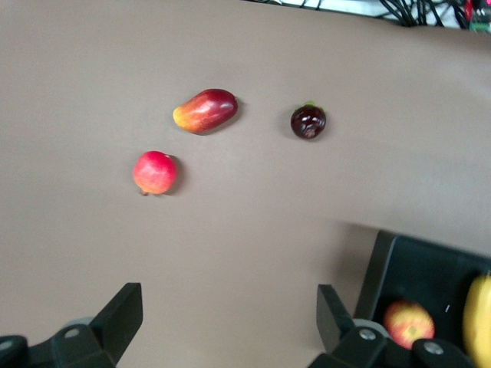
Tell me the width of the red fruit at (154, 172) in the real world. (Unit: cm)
8 cm, roughly.
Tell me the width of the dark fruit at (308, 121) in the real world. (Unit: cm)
6 cm, roughly.
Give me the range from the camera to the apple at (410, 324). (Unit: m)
About 0.48 m.
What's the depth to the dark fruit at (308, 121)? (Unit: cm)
About 50 cm.
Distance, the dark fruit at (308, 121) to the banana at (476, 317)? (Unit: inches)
My estimate is 17 in.
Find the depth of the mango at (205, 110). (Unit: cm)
Its depth is about 53 cm.
